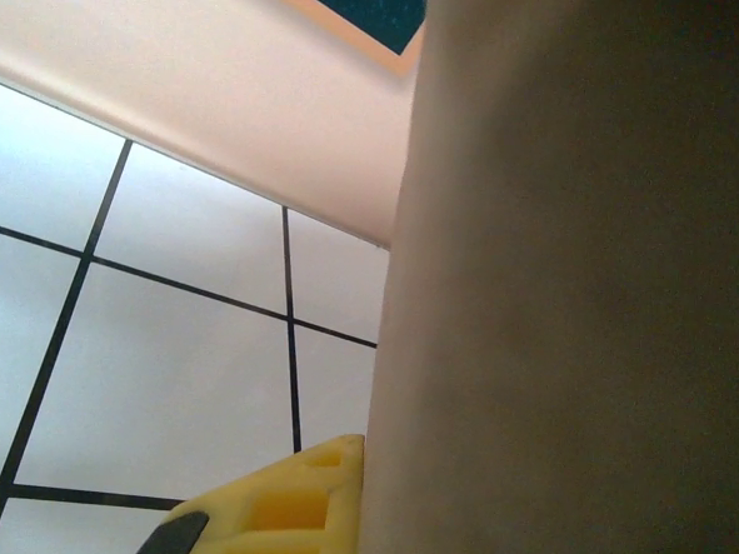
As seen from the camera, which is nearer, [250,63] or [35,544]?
[35,544]

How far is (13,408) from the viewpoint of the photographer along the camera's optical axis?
157mm

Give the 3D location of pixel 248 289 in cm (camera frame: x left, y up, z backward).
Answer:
(6.3, -0.7, -25.7)

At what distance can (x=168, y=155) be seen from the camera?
0.290 metres

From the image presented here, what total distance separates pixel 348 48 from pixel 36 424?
0.252 m

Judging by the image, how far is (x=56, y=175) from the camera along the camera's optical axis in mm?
231

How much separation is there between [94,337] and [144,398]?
3.2 centimetres

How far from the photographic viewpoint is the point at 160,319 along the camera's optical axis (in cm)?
21.3

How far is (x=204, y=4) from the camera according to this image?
26.9 centimetres

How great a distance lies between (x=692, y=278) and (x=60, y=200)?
9.81 inches

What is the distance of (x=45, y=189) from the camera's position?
0.727 ft

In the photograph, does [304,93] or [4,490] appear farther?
[304,93]

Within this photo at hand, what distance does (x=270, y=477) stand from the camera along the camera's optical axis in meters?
0.073

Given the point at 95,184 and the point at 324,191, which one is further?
the point at 324,191

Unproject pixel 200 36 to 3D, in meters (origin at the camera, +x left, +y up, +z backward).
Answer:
(0.097, 0.138, -0.280)

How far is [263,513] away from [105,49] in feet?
0.969

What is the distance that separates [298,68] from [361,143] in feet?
0.219

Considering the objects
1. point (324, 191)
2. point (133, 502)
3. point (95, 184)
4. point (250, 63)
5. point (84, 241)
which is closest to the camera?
point (133, 502)

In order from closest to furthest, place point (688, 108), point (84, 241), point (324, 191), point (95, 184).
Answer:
point (688, 108)
point (84, 241)
point (95, 184)
point (324, 191)

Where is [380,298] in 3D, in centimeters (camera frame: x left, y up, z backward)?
(-0.7, -1.4, -32.4)

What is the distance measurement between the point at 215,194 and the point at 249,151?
0.053 metres

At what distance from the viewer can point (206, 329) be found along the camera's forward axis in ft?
0.735

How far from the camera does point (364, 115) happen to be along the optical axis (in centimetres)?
33.0
